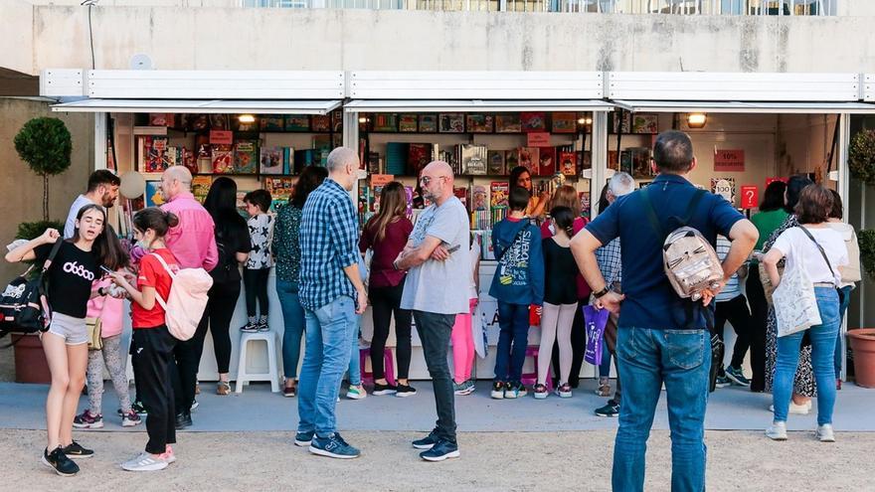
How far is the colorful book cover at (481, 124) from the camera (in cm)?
1008.6
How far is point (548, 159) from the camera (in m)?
10.14
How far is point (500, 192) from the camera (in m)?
10.10
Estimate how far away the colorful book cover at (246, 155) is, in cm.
993.0
